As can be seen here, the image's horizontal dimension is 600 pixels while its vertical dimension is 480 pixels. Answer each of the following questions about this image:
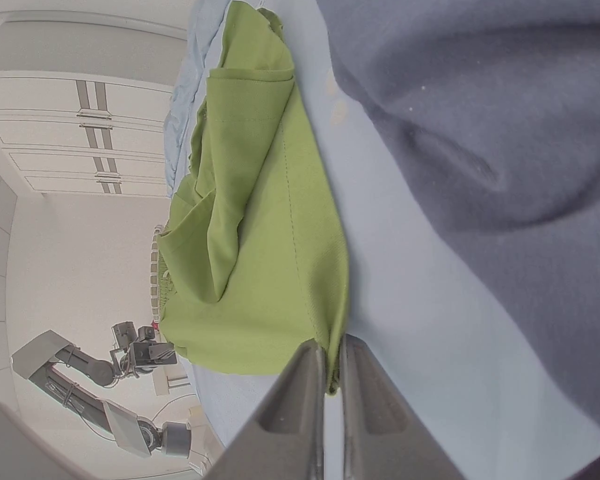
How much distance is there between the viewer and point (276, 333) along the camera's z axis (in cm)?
13.1

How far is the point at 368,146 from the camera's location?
3.17 inches

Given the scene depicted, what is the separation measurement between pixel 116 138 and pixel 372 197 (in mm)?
2042

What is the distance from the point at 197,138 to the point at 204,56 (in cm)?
49.5

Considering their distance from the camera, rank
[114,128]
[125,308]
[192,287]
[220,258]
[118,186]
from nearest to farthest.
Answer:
[220,258] < [192,287] < [114,128] < [118,186] < [125,308]

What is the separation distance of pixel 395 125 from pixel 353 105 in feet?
0.107

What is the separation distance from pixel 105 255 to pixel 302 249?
10.806 ft

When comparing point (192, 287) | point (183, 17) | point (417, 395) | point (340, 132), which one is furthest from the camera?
point (183, 17)

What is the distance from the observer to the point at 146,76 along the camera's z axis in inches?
42.53

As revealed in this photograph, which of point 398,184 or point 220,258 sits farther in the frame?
point 220,258

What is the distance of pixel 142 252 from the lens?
2649mm

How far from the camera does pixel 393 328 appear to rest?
0.074 m

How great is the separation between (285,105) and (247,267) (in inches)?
4.15

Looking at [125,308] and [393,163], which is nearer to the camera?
[393,163]

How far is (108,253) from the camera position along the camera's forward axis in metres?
2.464

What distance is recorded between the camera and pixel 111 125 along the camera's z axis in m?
1.311

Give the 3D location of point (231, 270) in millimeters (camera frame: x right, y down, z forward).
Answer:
(-55, 25, 193)

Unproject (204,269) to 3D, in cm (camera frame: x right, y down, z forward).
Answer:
(-8.6, 2.8, 21.2)

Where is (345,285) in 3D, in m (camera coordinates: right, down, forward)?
(0.017, 0.017, 0.090)

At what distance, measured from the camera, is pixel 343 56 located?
0.198ft

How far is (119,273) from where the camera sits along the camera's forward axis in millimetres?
2609

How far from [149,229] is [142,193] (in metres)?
0.463

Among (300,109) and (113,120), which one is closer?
(300,109)
